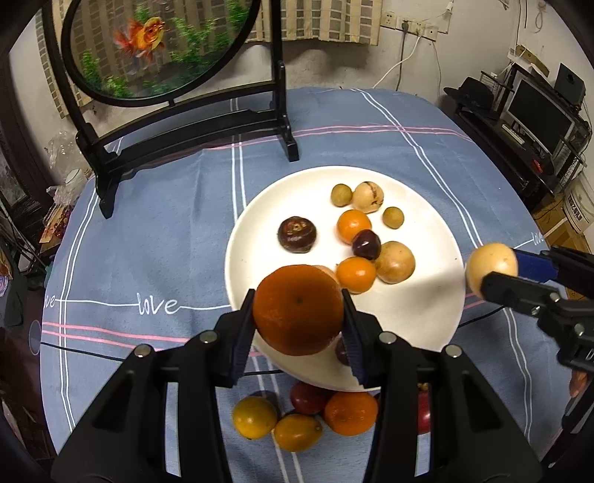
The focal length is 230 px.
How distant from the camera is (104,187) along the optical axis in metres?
0.285

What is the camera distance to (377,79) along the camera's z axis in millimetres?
853

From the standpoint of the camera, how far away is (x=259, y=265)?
0.753 feet

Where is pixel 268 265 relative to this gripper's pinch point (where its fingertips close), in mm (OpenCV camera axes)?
(-29, -4, 102)

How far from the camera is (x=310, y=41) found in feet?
2.234

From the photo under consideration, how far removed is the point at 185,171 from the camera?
329 millimetres

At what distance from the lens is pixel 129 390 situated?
1.76 inches

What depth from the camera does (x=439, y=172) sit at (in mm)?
312

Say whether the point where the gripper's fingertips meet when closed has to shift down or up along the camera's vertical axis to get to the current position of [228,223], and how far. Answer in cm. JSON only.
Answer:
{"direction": "up", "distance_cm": 5.0}

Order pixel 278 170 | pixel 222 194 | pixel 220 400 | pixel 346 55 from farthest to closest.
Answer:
pixel 346 55, pixel 278 170, pixel 222 194, pixel 220 400

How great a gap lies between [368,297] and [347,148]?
240mm

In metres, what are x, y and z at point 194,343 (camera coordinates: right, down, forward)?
(-0.037, 0.039, 0.071)

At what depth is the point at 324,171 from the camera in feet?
0.913

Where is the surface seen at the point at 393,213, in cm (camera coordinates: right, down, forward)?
(11.4, -2.6, 25.1)

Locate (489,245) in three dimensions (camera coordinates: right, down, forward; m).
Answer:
(0.115, 0.006, 0.100)

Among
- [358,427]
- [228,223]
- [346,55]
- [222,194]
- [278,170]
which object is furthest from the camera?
[346,55]

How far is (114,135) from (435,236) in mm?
494

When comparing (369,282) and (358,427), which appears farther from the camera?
(369,282)

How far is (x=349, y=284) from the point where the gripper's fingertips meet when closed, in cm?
8.4

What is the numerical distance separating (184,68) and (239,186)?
20.1 cm

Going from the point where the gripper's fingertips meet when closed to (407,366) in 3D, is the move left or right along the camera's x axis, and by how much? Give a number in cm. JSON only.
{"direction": "right", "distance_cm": 3.6}

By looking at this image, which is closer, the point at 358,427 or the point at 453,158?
the point at 358,427

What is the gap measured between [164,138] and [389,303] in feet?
1.321

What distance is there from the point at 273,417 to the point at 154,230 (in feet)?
0.862

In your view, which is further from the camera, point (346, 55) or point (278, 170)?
point (346, 55)

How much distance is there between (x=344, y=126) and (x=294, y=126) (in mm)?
92

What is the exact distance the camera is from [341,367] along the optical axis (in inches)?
6.74
